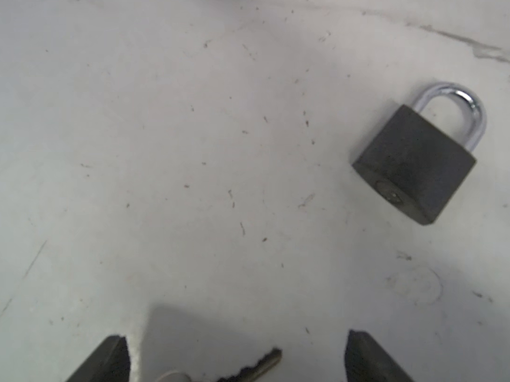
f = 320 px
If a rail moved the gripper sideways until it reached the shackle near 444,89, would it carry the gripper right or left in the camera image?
right
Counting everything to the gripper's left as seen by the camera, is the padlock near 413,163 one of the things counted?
no
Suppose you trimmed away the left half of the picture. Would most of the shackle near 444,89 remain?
yes
